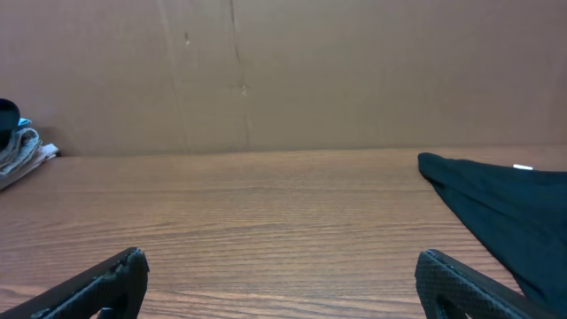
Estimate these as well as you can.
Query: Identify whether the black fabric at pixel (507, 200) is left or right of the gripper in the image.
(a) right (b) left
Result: (a) right
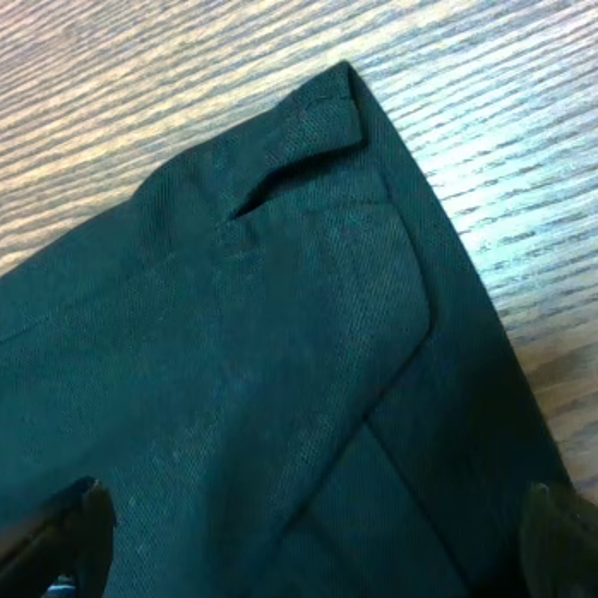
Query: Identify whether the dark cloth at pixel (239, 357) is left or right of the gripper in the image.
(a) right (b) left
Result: (b) left
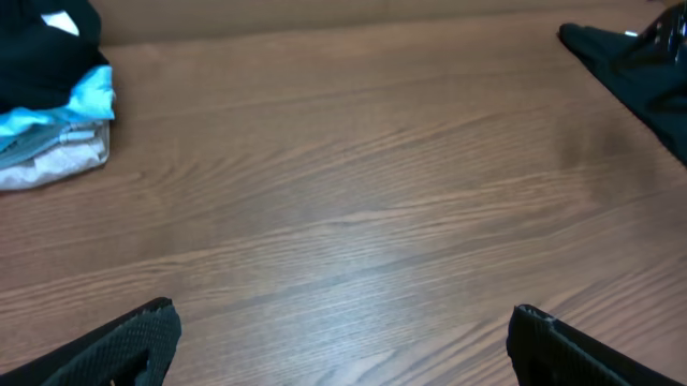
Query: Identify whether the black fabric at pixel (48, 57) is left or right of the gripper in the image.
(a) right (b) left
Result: (b) left
